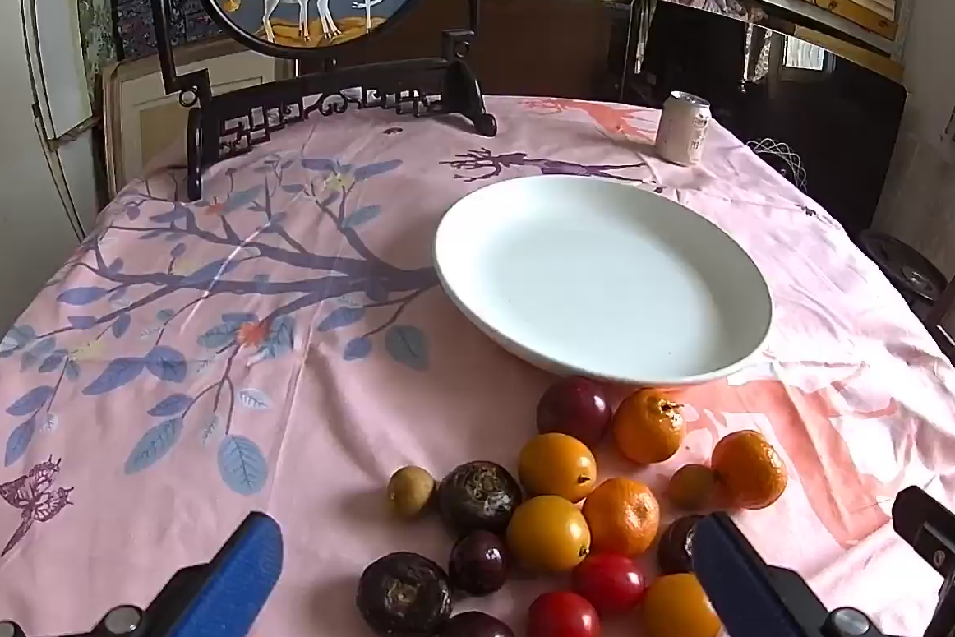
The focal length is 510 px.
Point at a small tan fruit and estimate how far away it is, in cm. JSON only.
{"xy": [412, 492], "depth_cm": 22.7}
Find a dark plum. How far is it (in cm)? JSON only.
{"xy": [574, 410], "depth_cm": 25.4}
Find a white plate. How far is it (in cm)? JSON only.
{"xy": [732, 343], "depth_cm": 32.1}
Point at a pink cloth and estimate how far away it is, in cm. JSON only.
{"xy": [157, 359], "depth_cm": 29.9}
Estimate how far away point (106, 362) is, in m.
0.294
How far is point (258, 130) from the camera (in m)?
0.526
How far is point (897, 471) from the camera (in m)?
0.259
